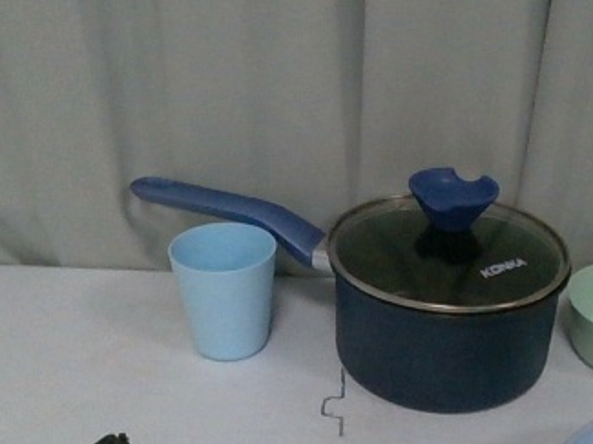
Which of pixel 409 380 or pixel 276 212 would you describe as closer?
pixel 409 380

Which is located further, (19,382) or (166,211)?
(166,211)

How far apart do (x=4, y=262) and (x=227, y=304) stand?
28.0 cm

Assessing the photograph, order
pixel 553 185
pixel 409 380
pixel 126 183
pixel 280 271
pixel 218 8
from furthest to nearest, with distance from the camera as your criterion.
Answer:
pixel 280 271 > pixel 126 183 > pixel 553 185 > pixel 218 8 > pixel 409 380

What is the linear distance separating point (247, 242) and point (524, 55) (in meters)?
0.242

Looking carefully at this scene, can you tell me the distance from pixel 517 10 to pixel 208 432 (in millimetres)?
353

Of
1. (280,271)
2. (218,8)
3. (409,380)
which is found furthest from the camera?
(280,271)

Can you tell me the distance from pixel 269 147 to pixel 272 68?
0.203 feet

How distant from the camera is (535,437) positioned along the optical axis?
46.3 centimetres

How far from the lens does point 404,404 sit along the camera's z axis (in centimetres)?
49.3

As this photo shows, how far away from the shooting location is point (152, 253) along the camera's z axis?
655 mm

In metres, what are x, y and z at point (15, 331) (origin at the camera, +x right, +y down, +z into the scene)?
(-0.223, 0.088, 0.591)

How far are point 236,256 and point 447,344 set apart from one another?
18.5 cm

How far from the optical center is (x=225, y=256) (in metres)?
0.562

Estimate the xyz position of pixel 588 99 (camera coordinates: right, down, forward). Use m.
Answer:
(0.213, -0.089, 0.525)

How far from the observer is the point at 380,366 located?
489 mm

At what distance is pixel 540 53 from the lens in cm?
51.7

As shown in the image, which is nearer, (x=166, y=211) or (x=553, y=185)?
(x=553, y=185)

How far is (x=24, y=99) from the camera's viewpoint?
57.9 cm

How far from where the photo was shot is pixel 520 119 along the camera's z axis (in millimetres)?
540

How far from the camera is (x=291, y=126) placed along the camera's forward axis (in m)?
0.569

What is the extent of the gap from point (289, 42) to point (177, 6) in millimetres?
80

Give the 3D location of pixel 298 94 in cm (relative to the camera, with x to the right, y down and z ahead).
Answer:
(0.2, -9.4, 55.5)
